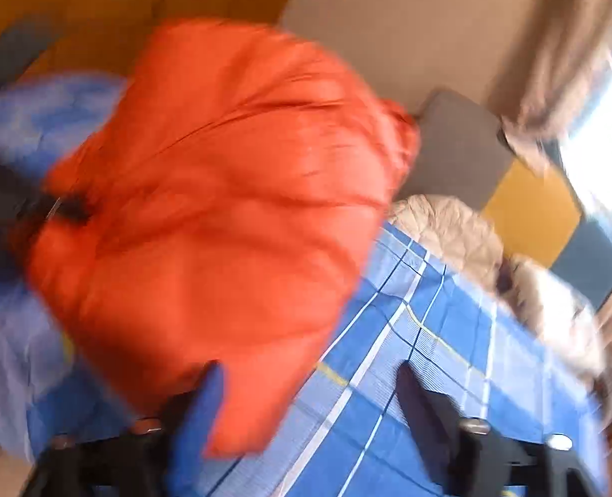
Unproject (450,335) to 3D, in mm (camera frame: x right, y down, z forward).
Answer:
(218, 125, 415)

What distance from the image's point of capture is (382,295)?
413mm

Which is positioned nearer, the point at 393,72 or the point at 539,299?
the point at 539,299

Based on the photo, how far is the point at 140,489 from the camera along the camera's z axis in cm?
4.1

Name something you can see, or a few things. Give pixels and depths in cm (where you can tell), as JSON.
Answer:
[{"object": "beige quilted garment", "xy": [462, 239], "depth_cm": 90.5}, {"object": "jacket", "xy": [222, 214]}, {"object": "plaid sheet", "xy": [387, 480], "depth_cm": 21.0}]

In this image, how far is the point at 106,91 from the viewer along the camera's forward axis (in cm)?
62.5

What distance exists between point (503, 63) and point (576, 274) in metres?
0.949

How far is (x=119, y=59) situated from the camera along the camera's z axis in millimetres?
823

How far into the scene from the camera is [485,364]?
39.9 cm

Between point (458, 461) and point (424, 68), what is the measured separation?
4.950ft

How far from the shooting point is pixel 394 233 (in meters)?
0.573

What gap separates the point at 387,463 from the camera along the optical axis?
0.224 m

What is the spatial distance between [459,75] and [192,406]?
150.6cm

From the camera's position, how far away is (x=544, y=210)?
0.918 m

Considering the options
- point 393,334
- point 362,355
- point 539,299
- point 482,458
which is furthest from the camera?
point 539,299

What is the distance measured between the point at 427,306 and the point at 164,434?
17.43 inches

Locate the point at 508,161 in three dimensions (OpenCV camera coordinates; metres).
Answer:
(0.736, -0.347, 0.938)

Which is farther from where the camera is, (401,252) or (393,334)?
(401,252)
